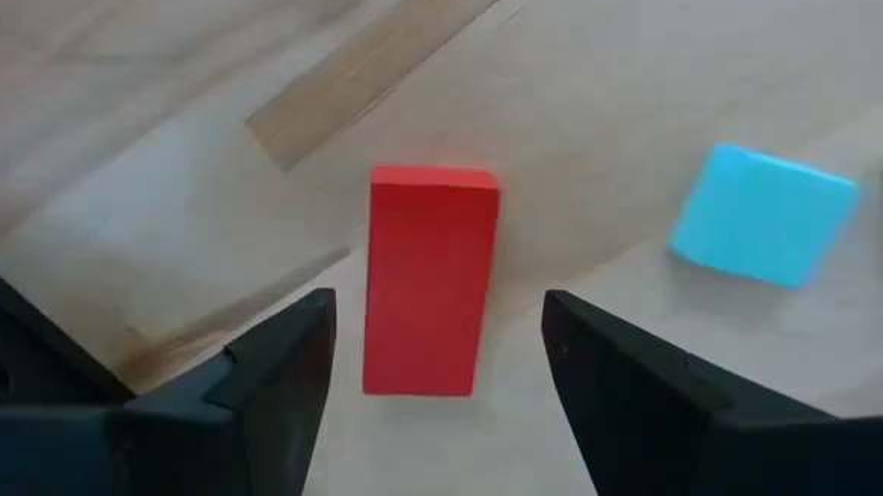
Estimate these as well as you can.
Question: Which side of the teal block at (x=767, y=210), left or right from the camera's view, is farther from the red block at (x=433, y=202) for a hand to reach in?
Answer: Right

Question: After spinning the image a full circle, would the teal block at (x=767, y=210) lie left or right of centre?
Answer: Right

